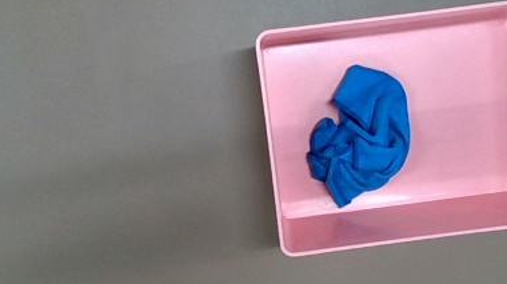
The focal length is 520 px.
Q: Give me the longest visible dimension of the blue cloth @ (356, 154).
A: 0.156 metres.
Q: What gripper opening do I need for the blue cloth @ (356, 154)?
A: 0.105 metres, roughly.
